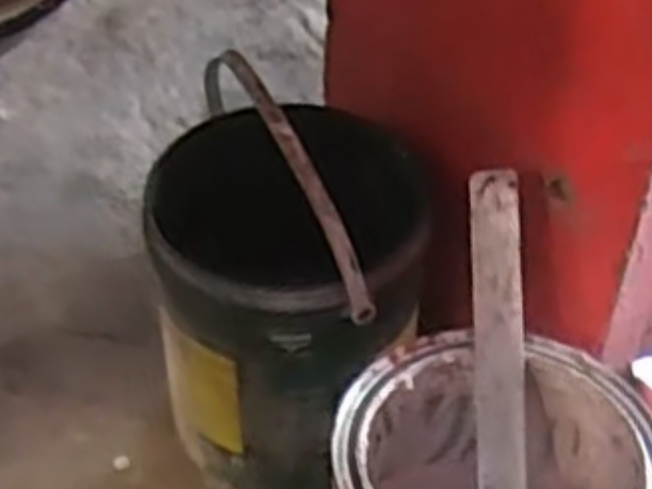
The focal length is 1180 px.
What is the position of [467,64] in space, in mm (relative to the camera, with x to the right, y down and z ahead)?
(82, -104, 683)

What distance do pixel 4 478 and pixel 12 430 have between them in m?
0.040

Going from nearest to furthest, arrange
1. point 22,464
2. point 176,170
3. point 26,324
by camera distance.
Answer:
1. point 176,170
2. point 22,464
3. point 26,324

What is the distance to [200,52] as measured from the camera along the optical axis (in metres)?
1.186

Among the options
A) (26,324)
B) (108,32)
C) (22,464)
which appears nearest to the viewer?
(22,464)

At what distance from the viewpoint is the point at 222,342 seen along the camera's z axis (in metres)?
0.693

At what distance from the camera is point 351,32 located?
0.778 m

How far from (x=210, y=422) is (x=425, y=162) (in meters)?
0.218

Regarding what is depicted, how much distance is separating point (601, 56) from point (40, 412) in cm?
47.9

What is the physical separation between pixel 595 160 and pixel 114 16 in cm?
72.6

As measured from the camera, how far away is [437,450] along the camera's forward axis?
688mm

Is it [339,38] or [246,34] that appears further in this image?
[246,34]

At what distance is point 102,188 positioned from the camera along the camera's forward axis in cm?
102.3

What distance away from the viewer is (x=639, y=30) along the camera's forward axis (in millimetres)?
555

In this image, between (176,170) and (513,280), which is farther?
(176,170)

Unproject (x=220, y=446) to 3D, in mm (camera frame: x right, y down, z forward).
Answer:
(-69, 131, 776)

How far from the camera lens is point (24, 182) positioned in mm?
1033

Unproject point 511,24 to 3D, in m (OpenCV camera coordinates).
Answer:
(0.101, -0.119, 0.637)

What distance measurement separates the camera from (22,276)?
943mm

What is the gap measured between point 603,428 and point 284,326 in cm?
18.5

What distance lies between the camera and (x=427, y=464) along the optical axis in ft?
2.282

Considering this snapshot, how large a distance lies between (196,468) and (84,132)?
0.396 metres

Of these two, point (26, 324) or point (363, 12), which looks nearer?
point (363, 12)
